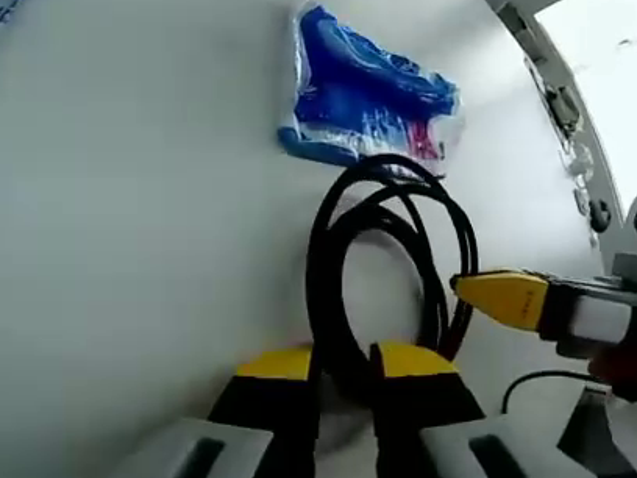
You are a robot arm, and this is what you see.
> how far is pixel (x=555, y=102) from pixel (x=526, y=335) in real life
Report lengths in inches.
45.9 in.
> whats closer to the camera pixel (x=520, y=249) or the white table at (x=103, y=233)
The white table at (x=103, y=233).
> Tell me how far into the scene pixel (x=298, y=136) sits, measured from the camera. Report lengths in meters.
0.141 m.
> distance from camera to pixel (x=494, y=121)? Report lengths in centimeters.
35.8 cm.
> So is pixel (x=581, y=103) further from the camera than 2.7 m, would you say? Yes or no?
No.
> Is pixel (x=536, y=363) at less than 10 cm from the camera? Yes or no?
No.
